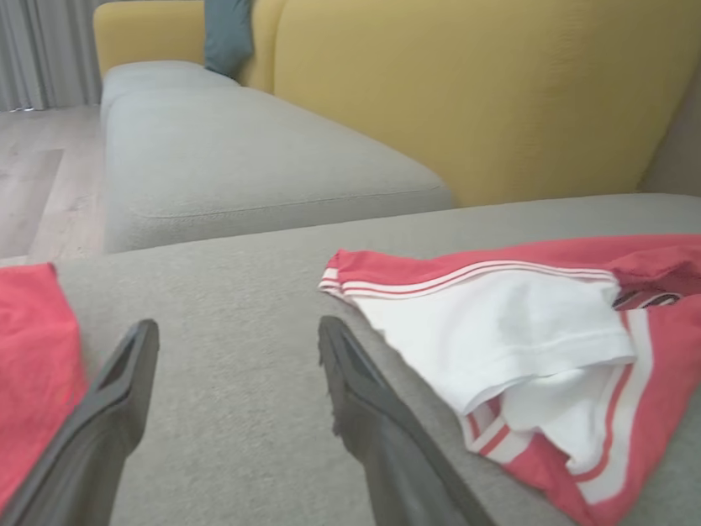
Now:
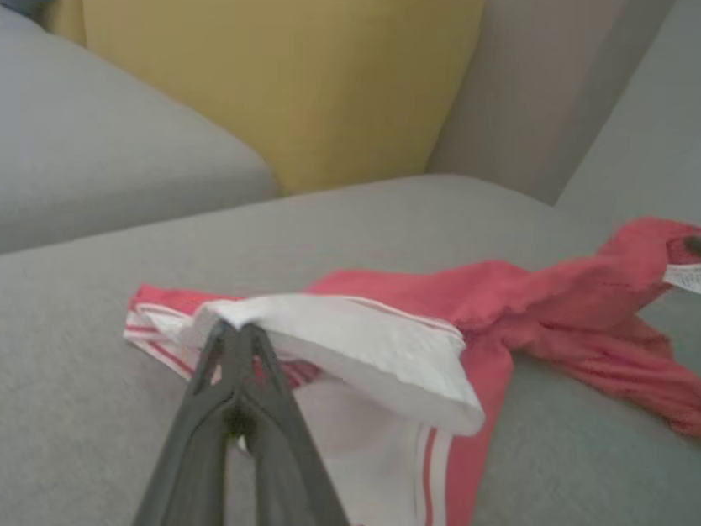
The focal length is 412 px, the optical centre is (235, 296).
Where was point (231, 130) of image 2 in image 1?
[408, 155]
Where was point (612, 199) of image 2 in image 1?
out of view
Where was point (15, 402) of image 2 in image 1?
[239, 316]
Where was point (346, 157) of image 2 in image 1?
[535, 174]
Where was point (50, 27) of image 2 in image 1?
[245, 82]
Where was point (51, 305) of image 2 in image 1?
[261, 263]
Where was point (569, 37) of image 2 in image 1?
out of view
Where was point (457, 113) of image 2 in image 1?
[677, 129]
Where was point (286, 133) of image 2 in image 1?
[467, 153]
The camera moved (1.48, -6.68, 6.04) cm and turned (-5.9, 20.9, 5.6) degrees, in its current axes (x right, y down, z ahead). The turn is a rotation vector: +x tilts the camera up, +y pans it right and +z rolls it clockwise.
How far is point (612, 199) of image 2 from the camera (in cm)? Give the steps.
Same point in image 1: out of view, so can't triangulate
Depth by eye ~ 78.2 cm
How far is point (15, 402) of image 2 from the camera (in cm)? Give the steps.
Same point in image 1: (239, 316)
Lens distortion: small
With the camera's turn undone = (239, 316) rotated by (5.9, -20.9, -5.6) degrees = (82, 280)
Disparity in y = 280 - 402 = -122 px
Pixels from centre = 280 - 296 = -16 px
Depth = (focal length * move down - pixels from centre * move ahead) / disparity = (412 * (-6.68) - (-16) * 6.04) / (-122) = (-2752.16 - (-96.64)) / (-122) = -2655.52 / (-122) = 21.8 cm
